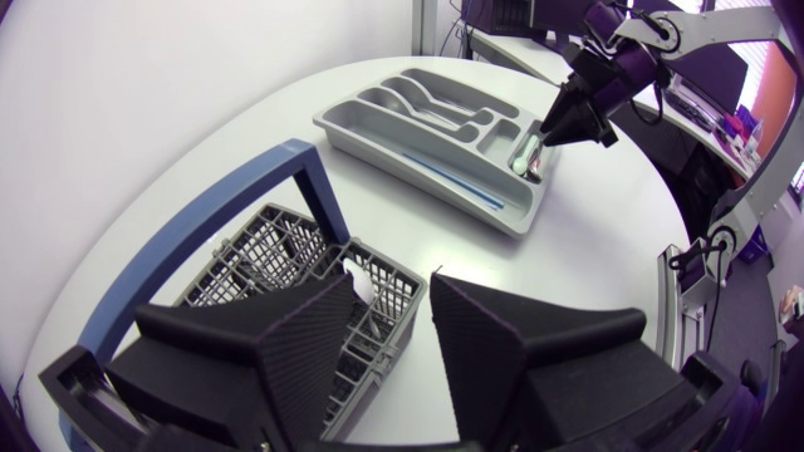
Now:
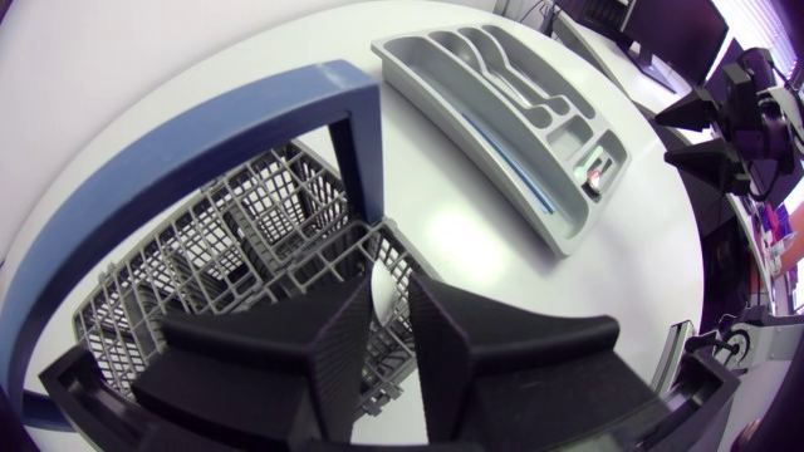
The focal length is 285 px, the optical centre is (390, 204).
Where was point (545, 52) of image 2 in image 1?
[464, 75]
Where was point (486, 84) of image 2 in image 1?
[414, 122]
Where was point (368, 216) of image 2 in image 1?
[339, 240]
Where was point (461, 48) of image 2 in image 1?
[388, 98]
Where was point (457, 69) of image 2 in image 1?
[388, 118]
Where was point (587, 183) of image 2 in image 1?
[528, 172]
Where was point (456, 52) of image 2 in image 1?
[384, 103]
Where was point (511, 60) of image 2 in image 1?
[435, 94]
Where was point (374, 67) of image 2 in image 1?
[320, 137]
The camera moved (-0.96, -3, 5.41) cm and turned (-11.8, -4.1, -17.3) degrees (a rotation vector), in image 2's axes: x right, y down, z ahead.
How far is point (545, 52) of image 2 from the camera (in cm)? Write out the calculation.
Match in image 1: (464, 75)
Lens distortion: too large to triangulate
Depth by eye ~ 53.3 cm
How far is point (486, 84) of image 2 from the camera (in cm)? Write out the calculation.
Match in image 1: (414, 122)
Lens distortion: too large to triangulate
Depth by eye ~ 32.6 cm
